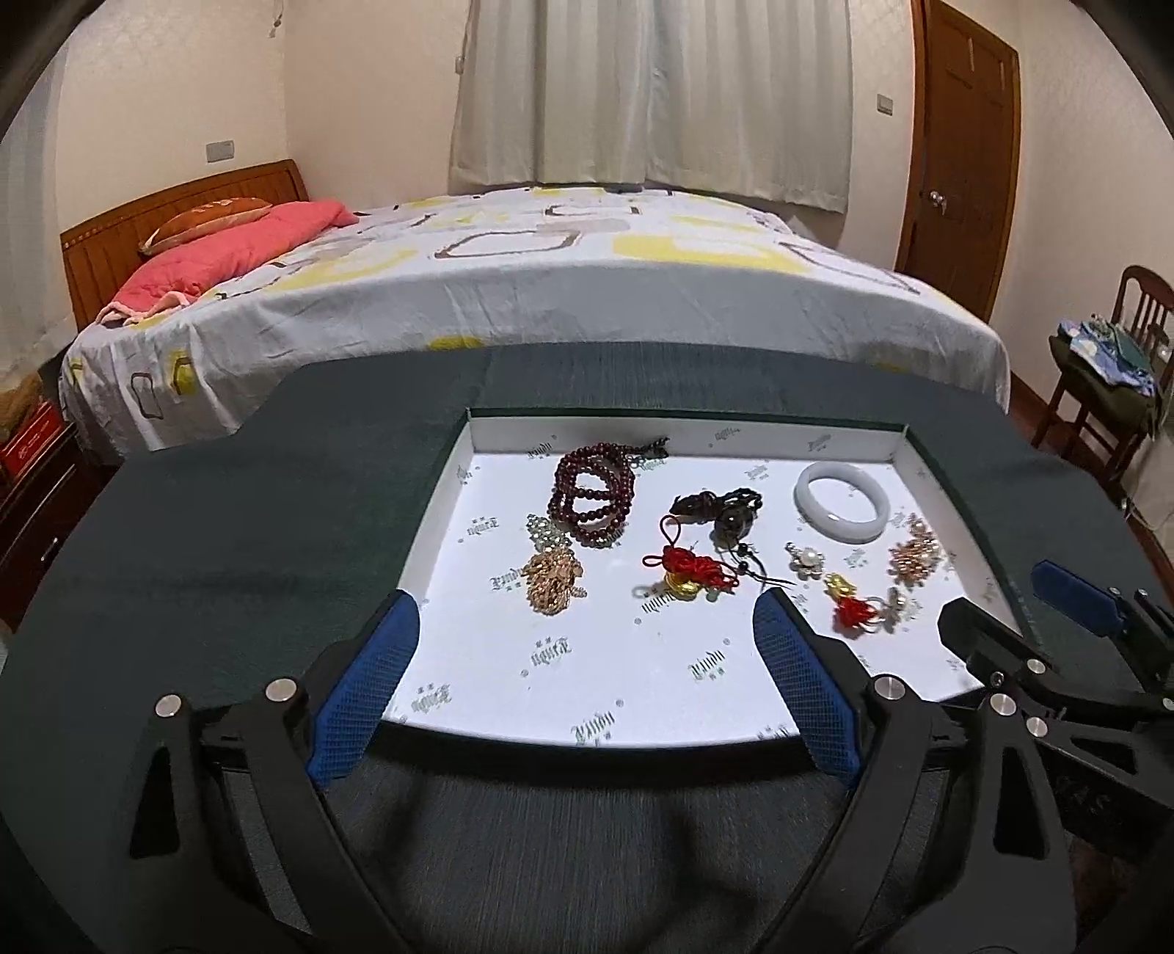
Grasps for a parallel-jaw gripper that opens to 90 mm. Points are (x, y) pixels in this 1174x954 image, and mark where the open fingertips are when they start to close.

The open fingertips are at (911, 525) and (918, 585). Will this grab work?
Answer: Yes

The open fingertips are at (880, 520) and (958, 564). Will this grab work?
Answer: No

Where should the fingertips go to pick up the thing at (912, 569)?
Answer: [[905, 520], [923, 589]]

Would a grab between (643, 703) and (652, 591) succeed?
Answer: No

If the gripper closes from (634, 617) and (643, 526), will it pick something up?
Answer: No

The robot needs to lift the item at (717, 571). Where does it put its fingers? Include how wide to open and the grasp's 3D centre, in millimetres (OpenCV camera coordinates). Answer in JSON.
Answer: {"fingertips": [[682, 625], [690, 533]], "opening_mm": 60, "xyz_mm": [51, 51, 222]}

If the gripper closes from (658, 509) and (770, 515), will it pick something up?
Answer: Yes

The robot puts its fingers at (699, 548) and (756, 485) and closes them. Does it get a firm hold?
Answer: Yes

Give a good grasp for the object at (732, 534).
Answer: [[708, 551], [742, 484]]

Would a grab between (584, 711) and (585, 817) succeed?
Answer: Yes

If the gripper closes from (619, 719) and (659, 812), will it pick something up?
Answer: Yes

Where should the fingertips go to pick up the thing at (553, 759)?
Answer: [[593, 793], [595, 735]]

